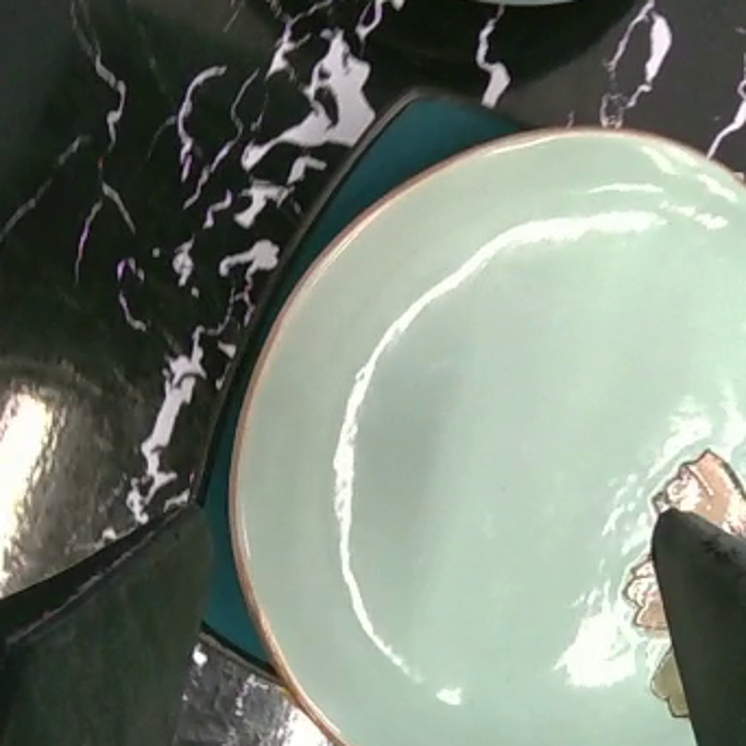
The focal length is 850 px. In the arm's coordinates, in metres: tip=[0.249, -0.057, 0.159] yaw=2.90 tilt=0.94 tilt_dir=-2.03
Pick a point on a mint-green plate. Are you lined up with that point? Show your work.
Mint-green plate: at (572, 334)
Spot straight below the gripper: (353, 508)
Error right in the image: about 0.062 m
Error up in the image: about 0.049 m
Image right, in the arm's axes = (cos(yaw), sin(yaw)) = (cos(2.90), sin(2.90)) = (-0.971, 0.239)
Image up, in the arm's axes = (-sin(yaw), cos(yaw)) = (-0.239, -0.971)
Move = error right * image right + error up * image up = 0.062 * (-0.971, 0.239) + 0.049 * (-0.239, -0.971) = (-0.072, -0.033) m
New position = tip + move = (0.249, -0.057) + (-0.072, -0.033) = (0.177, -0.090) m
Distance to move = sqrt((-0.072)^2 + (-0.033)^2) = 0.079 m
Lined up (within 0.02 m)? 0.079 >= 0.02, so no
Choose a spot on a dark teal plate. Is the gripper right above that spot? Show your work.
Dark teal plate: at (428, 127)
Spot straight below the gripper: (353, 508)
Error right in the image: about 0.021 m
Error up in the image: about 0.107 m
Image right, in the arm's axes = (cos(yaw), sin(yaw)) = (cos(2.90), sin(2.90)) = (-0.971, 0.239)
Image up, in the arm's axes = (-sin(yaw), cos(yaw)) = (-0.239, -0.971)
Move = error right * image right + error up * image up = 0.021 * (-0.971, 0.239) + 0.107 * (-0.239, -0.971) = (-0.046, -0.099) m
New position = tip + move = (0.249, -0.057) + (-0.046, -0.099) = (0.203, -0.156) m
Distance to move = sqrt((-0.046)^2 + (-0.099)^2) = 0.109 m
Lined up (within 0.02 m)? 0.109 >= 0.02, so no
